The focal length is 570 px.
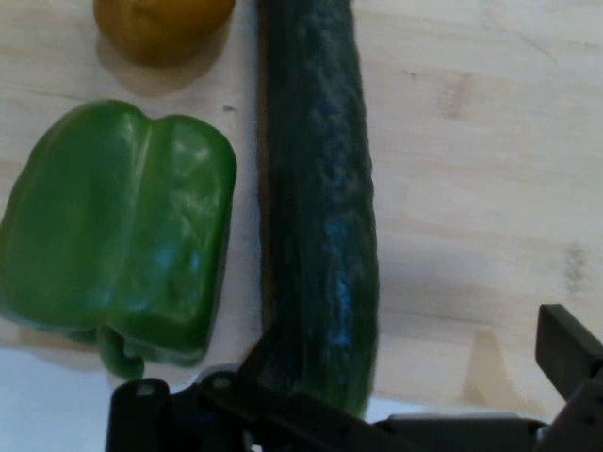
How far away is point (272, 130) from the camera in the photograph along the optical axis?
0.705 ft

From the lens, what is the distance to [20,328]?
0.748ft

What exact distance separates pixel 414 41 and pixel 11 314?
7.69 inches

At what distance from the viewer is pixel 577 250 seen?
24.1 cm

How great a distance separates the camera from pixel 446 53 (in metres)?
0.26

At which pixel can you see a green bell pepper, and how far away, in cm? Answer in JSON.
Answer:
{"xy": [117, 235], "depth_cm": 17.2}

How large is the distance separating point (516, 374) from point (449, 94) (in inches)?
4.79

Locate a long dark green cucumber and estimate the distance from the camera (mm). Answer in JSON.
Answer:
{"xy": [320, 217], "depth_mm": 181}

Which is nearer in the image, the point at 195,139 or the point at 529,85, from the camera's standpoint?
the point at 195,139

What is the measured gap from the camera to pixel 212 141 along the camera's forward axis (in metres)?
0.19

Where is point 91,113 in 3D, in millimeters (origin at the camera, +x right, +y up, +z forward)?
(-67, 36, 184)

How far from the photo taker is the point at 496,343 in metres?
0.23

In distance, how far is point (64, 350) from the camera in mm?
227

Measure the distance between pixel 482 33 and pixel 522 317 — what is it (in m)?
0.13

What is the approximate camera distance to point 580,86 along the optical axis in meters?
0.26

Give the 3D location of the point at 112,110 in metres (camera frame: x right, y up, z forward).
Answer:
(-0.061, 0.037, 0.184)

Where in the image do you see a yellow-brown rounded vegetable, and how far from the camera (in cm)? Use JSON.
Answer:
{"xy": [159, 23], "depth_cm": 21.0}

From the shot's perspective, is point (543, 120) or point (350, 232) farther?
point (543, 120)

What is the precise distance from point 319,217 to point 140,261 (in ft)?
0.18

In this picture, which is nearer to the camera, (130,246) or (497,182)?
(130,246)
